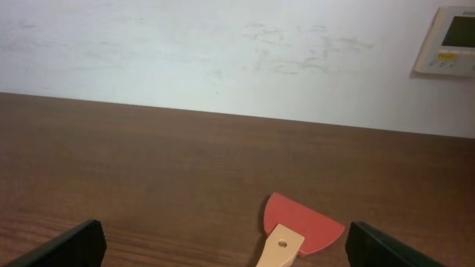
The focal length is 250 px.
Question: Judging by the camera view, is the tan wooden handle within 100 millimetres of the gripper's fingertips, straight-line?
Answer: nope

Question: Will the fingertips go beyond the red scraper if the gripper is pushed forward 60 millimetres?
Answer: nope

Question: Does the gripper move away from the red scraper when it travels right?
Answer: nope

